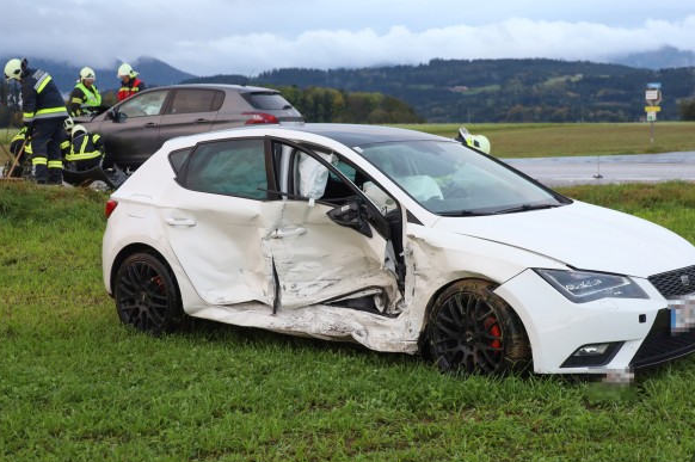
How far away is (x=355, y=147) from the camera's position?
20.2ft

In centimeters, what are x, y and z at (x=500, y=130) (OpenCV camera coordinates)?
(1079, -705, 6652)

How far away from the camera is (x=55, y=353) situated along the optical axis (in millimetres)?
6313

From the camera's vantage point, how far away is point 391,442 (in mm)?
4590

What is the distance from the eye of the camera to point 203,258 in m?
6.57

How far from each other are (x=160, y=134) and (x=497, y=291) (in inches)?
422

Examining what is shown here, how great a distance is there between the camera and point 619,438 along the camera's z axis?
14.8 ft

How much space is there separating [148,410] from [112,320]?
7.59 feet

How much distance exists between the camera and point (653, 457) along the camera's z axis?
424 centimetres

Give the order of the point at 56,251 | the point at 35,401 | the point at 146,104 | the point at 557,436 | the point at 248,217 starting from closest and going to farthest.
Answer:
the point at 557,436, the point at 35,401, the point at 248,217, the point at 56,251, the point at 146,104

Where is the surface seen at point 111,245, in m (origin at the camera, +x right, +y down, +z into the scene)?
(-1.77, 0.11, 7.12)

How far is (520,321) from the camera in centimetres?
517

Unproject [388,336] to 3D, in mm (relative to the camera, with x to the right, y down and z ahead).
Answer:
(249, 636, 5728)

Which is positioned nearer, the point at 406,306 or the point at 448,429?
the point at 448,429

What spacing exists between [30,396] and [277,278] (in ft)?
5.62

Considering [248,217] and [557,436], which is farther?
[248,217]

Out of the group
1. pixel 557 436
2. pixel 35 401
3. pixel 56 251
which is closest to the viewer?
pixel 557 436

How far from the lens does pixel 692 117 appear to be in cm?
7950

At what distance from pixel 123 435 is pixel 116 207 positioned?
274cm

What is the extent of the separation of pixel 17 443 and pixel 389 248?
7.90ft

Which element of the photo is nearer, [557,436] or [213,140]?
[557,436]

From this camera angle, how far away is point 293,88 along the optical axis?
7255 centimetres

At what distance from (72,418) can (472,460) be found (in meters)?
2.12
